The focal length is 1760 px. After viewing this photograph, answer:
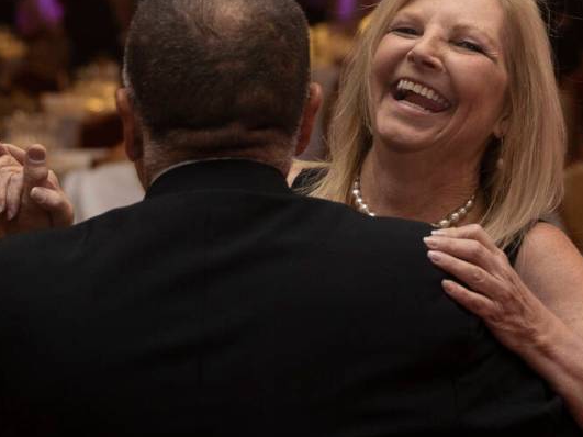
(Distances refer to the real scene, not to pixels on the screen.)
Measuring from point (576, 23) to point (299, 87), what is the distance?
768cm

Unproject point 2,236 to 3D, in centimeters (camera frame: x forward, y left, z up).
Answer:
(176, 29, -2)

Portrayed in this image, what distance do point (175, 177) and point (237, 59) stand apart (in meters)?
0.13

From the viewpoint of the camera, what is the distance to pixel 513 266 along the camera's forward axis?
202 cm

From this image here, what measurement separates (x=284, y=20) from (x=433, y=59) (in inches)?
23.4

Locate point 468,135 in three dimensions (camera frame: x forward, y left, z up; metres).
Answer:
(2.21, -0.22, 0.10)

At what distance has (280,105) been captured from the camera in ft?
5.25

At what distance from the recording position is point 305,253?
1576 millimetres

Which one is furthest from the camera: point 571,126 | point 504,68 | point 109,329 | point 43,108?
point 43,108

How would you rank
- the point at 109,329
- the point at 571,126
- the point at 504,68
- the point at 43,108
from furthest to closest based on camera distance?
the point at 43,108, the point at 571,126, the point at 504,68, the point at 109,329

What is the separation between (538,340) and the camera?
1717 mm

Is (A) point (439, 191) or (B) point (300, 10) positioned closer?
(B) point (300, 10)

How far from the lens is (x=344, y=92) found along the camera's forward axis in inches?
94.3

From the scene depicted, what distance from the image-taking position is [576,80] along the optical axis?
121 inches

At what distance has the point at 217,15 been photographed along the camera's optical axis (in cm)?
157

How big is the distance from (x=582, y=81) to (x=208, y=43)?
1600 millimetres

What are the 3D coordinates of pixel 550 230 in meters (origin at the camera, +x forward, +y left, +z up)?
(2.06, -0.30, -0.01)

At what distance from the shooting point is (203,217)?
62.3 inches

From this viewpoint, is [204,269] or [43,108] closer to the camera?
[204,269]

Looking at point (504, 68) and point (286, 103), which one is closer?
point (286, 103)

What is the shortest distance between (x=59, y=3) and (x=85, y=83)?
4.14 meters

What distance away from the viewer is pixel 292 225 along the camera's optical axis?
1.59 metres

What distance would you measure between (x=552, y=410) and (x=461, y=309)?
0.47 ft
